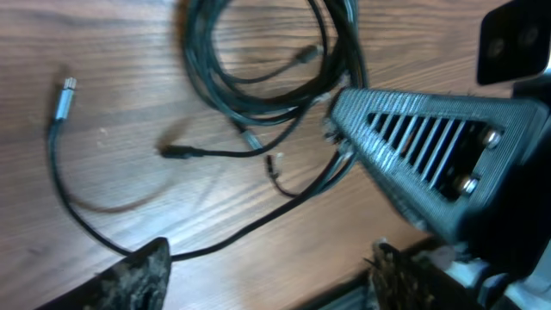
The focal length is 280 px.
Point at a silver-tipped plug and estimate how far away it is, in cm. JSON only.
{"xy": [65, 97], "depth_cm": 18.6}
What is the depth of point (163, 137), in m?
0.223
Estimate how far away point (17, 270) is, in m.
0.209
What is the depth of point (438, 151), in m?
0.117
